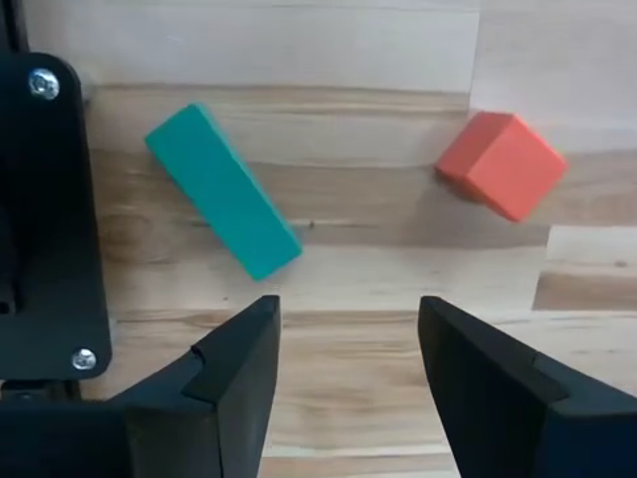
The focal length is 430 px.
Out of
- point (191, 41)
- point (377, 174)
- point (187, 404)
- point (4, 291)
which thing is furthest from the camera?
point (377, 174)

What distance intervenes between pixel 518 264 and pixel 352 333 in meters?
0.085

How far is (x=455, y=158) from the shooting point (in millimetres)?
170

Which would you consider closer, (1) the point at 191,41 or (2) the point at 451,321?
(2) the point at 451,321

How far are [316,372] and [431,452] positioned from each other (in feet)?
0.278

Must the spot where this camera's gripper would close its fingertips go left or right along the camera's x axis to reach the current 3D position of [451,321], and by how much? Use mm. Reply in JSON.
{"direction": "right", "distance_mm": 18}

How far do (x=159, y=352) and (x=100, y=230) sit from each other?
0.209 feet

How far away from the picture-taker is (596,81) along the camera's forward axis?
0.176m

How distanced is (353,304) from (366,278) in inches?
0.57

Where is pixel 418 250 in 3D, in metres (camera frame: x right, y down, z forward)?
(0.045, 0.005, 0.195)

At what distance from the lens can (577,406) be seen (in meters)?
0.057

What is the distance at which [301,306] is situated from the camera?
200 millimetres

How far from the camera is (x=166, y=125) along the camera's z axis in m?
0.159

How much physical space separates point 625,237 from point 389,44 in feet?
0.469

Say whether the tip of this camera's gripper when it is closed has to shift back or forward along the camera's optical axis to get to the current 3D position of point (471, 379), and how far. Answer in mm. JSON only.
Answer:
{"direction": "back", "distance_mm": 30}

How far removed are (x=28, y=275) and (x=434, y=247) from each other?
0.165m

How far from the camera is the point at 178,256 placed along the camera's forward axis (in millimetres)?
188

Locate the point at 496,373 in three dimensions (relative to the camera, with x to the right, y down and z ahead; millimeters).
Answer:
(29, 22, 70)

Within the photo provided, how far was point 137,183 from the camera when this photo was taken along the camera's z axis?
17.7 cm

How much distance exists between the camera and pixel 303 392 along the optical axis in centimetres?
21.5

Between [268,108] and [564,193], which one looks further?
[564,193]

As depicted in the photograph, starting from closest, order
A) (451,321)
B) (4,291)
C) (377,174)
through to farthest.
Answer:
1. (451,321)
2. (4,291)
3. (377,174)

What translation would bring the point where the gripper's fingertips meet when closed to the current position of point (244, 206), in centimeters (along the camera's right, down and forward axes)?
(-3.9, -3.3, 6.1)

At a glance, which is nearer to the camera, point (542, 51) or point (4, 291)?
point (4, 291)

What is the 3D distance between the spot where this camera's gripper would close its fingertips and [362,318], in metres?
0.097

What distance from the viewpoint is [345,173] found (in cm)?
18.1

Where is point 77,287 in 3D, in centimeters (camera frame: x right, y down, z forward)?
(-9.2, 1.8, 16.2)
